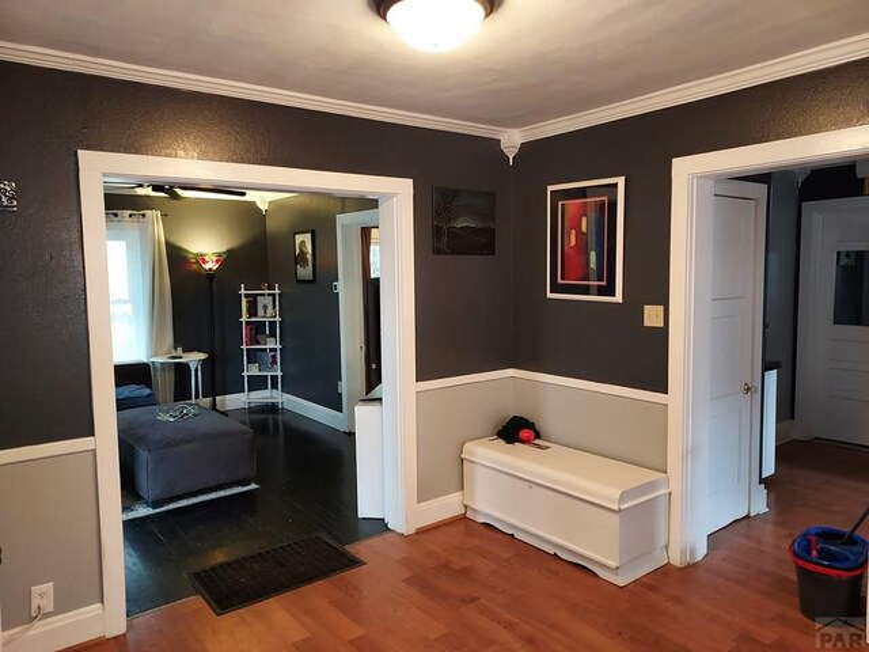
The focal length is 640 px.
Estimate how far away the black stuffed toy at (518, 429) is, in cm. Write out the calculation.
Endpoints: (496, 435), (539, 431)
Real span ≈ 27.5 cm
Apparent span = √((539 - 496)² + (435 - 431)²) = 43 px
Depth = focal length × real span / apparent span = 640 × 27.5 / 43 = 409.3 cm
